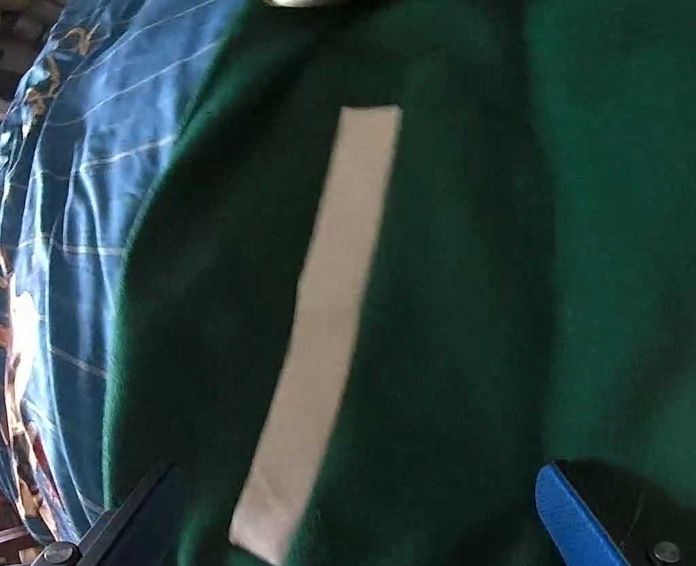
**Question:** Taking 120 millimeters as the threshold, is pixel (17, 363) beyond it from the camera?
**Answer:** yes

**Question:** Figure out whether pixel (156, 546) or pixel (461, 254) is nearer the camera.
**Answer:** pixel (156, 546)

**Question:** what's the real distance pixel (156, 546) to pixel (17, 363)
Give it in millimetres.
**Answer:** approx. 289 millimeters

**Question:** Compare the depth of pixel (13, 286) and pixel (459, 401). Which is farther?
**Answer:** pixel (13, 286)

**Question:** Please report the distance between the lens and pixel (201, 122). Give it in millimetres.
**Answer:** approx. 154 millimeters

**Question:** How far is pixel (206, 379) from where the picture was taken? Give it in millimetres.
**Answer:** approx. 137 millimeters

